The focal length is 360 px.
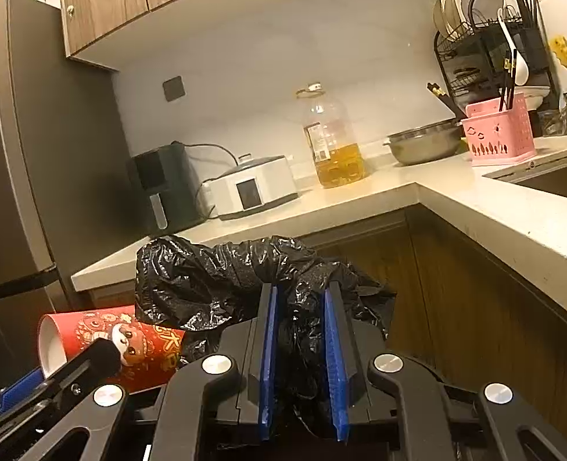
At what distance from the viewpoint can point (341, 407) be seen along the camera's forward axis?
0.231ft

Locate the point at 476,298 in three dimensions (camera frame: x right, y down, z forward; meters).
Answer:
(0.329, 0.121, 0.547)

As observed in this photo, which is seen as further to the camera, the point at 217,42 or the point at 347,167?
the point at 217,42

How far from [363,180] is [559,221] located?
810 millimetres

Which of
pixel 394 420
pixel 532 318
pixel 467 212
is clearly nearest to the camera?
pixel 394 420

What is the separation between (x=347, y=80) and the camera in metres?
1.244

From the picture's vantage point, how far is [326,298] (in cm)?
11.1

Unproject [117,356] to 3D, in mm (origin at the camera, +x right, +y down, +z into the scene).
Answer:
(-82, 63, 157)

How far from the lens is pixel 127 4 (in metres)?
0.941

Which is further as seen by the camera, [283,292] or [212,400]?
[283,292]

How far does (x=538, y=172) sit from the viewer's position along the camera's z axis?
0.563 metres

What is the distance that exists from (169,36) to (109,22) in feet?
0.950

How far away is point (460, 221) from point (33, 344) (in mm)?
1169

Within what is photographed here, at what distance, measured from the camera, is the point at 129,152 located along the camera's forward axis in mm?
1412

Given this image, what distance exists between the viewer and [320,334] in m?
0.107

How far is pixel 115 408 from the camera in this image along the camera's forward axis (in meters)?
0.065

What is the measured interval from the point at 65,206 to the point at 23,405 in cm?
107.1

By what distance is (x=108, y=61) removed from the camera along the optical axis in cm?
121.1

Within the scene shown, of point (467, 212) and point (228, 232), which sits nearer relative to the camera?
point (467, 212)

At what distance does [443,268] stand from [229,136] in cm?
93.7

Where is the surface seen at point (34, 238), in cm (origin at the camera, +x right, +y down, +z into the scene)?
(-68.9, 3.3, 82.2)

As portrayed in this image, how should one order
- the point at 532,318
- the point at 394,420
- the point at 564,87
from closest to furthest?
the point at 394,420
the point at 532,318
the point at 564,87

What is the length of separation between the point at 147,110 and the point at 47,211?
668 millimetres
